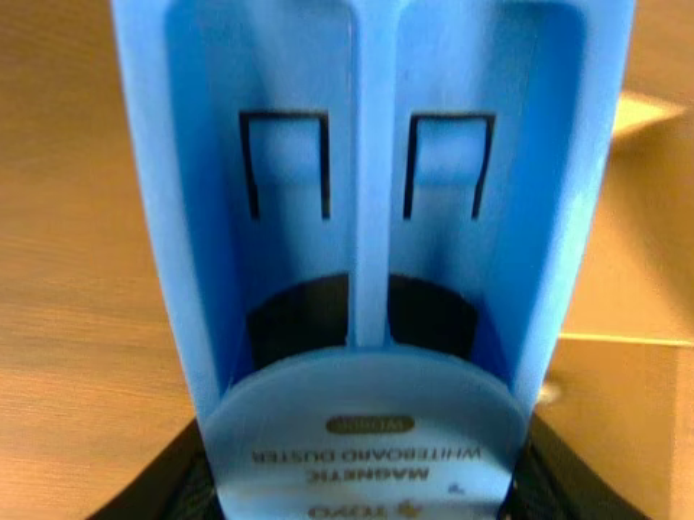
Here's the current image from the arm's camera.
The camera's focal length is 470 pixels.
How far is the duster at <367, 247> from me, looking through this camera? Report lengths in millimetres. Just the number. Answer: 61
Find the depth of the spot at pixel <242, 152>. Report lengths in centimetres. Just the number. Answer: 6.6
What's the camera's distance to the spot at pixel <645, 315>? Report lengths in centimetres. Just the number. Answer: 24.0
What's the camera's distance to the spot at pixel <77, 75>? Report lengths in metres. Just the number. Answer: 0.269
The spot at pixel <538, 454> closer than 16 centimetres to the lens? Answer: Yes
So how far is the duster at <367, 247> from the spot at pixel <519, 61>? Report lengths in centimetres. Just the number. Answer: 3.2
